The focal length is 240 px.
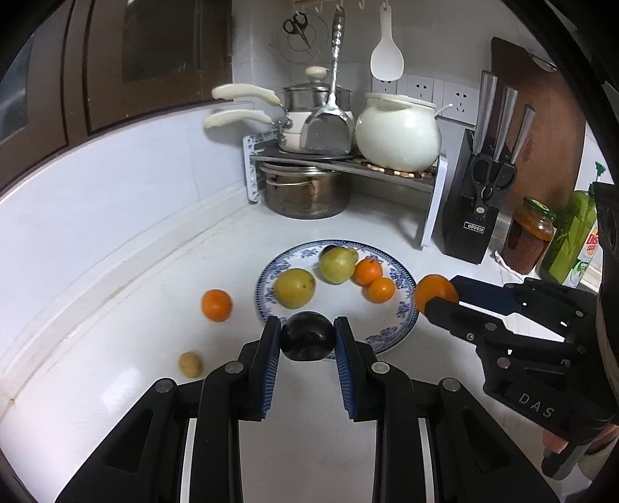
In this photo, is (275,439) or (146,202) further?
(146,202)

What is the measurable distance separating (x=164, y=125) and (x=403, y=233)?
0.488 m

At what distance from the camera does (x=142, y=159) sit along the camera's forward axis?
0.955ft

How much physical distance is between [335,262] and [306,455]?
0.746 ft

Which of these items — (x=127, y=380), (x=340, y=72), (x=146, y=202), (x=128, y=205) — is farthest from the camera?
(x=340, y=72)

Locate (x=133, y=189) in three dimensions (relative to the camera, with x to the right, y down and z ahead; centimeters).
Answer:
(-28.2, -11.8, 29.6)

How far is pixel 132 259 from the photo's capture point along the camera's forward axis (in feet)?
1.055

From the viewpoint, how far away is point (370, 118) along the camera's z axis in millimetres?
316

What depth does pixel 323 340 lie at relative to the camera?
103 mm

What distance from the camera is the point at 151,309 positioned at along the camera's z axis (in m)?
0.285

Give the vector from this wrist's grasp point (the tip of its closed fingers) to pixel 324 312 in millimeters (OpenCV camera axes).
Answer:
(20, 28, 158)

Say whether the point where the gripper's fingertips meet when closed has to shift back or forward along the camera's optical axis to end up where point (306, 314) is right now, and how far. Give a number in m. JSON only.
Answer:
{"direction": "back", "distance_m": 0.020}

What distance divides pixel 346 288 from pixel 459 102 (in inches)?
18.45

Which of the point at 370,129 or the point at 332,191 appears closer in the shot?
the point at 370,129

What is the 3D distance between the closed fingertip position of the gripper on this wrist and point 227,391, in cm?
7.2

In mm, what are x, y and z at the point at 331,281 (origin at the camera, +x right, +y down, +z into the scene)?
(32, 25, 318)

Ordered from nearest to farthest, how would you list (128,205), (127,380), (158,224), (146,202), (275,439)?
(275,439) → (127,380) → (128,205) → (146,202) → (158,224)

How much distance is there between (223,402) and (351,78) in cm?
62.6

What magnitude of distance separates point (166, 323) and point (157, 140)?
29.2 centimetres

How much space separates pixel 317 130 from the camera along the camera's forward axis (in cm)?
37.2

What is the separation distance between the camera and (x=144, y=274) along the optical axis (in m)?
0.344

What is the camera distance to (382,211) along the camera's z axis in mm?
519

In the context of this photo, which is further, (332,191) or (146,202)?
(332,191)

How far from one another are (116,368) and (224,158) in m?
0.431

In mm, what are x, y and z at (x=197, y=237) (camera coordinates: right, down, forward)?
(-217, -48, 432)

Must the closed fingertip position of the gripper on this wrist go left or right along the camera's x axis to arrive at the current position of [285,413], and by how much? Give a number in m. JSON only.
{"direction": "left", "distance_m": 0.020}

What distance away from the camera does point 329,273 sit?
311mm
